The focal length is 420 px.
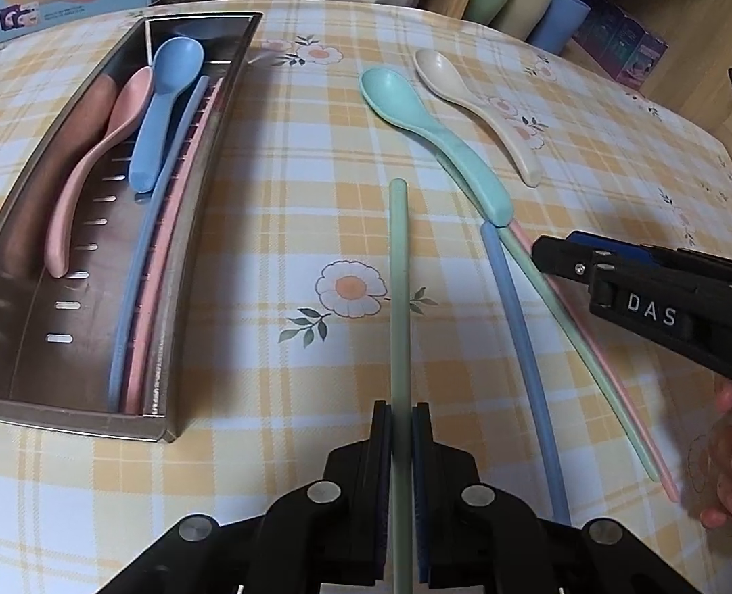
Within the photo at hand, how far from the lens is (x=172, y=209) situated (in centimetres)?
18.7

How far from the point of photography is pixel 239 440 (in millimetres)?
141

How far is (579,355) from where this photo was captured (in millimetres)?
193

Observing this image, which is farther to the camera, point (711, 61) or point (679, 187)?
point (711, 61)

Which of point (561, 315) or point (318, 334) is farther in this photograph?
point (561, 315)

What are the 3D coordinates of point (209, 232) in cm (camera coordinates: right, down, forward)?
(-7.5, -3.0, 18.7)

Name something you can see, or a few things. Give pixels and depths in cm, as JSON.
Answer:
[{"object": "green chopstick", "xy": [399, 290], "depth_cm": 17.6}, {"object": "pink spoon", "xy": [70, 191], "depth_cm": 15.9}, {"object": "steel tray", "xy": [64, 425], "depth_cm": 9.2}, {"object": "blue spoon", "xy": [166, 107], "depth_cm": 20.4}]

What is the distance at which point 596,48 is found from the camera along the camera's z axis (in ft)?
1.881

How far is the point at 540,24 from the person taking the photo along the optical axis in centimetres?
45.7

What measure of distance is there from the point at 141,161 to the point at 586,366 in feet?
0.828

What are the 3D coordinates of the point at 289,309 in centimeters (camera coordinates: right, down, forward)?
(-3.2, 0.5, 17.4)

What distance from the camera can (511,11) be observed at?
0.418 metres

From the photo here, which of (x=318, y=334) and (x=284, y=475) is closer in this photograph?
(x=284, y=475)

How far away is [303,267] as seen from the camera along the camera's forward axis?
0.613 ft

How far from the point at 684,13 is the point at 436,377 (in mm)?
748

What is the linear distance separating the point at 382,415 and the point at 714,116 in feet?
2.547

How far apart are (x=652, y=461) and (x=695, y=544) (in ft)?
0.210

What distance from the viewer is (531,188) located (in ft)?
0.843
